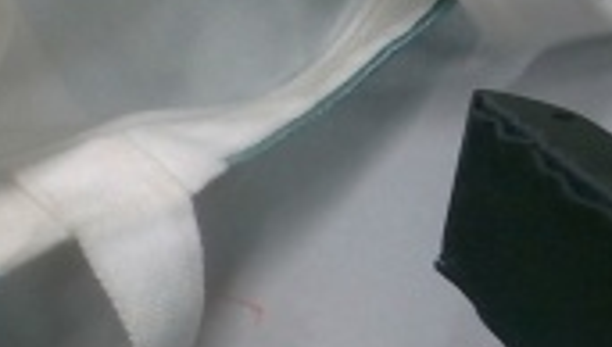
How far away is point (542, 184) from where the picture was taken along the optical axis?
0.322ft

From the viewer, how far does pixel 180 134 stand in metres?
0.142

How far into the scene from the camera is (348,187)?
0.186m

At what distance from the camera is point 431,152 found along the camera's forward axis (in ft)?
0.644

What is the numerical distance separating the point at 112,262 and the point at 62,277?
0.043 metres

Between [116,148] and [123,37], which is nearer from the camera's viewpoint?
[116,148]

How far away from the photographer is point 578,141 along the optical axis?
0.102 meters

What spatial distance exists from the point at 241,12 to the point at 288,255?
0.213 feet

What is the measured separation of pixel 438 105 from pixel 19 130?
4.05 inches

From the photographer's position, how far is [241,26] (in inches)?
7.72

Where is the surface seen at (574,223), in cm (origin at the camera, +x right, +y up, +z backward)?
(2.9, -0.6, -9.3)

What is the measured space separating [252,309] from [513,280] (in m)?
0.072

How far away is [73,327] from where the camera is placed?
0.498ft

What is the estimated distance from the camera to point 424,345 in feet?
0.555

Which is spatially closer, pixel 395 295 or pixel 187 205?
pixel 187 205

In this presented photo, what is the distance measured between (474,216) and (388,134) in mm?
88

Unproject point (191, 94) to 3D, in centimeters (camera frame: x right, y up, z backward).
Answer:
(-2.7, 1.9, -18.3)

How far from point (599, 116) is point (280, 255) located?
9.4 cm

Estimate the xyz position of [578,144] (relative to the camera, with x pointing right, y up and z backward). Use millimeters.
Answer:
(31, 3, -100)

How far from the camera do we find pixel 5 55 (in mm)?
170
